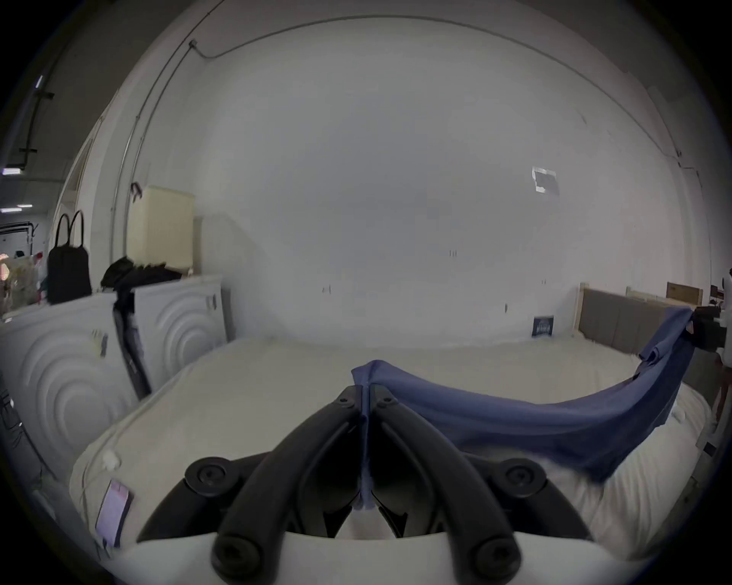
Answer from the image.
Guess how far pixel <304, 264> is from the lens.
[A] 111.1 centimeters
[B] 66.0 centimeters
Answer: A
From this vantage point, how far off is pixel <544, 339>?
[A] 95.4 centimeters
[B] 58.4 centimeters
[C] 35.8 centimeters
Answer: A
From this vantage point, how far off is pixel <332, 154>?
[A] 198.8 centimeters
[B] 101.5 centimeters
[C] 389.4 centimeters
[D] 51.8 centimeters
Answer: B
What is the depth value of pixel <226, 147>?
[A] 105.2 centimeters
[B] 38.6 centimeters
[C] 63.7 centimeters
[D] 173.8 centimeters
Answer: A
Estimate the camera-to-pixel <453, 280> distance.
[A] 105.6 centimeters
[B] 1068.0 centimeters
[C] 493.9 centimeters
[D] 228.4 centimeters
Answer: A
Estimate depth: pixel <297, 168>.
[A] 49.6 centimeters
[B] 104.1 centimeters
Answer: B
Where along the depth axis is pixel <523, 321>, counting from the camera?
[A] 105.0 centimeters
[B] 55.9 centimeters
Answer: A
